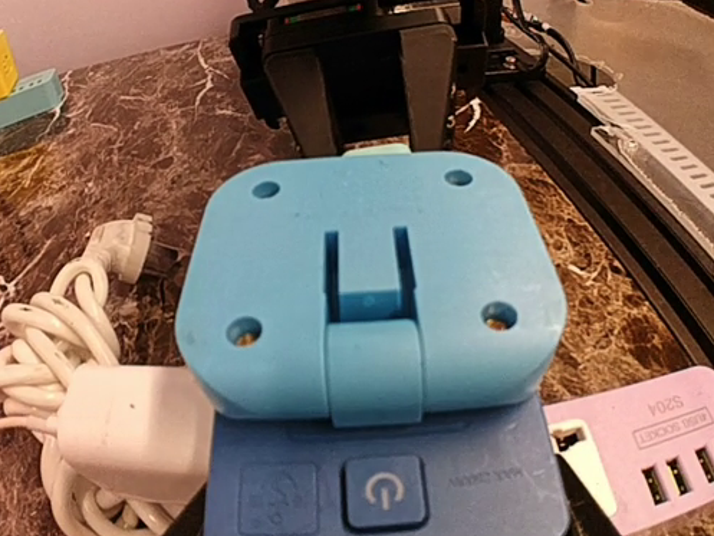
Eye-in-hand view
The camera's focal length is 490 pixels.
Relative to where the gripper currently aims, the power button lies 0.003 m right and 0.025 m up.
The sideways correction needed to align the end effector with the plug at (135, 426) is 0.049 m left.
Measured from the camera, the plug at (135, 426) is 0.095 m away.
